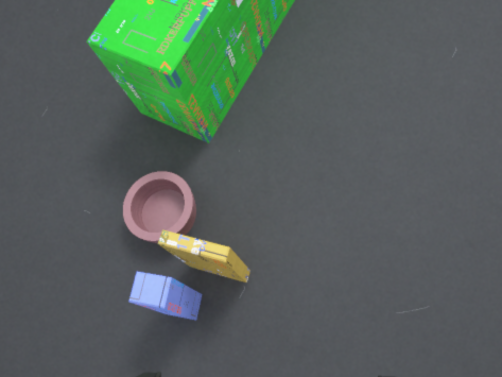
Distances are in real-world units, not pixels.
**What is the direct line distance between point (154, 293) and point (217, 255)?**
4 centimetres

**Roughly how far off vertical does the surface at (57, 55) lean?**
90 deg

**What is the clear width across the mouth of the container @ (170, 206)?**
3 centimetres

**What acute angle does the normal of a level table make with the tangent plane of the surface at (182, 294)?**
0 deg

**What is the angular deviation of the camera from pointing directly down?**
23 deg

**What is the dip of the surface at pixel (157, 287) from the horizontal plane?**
0 deg

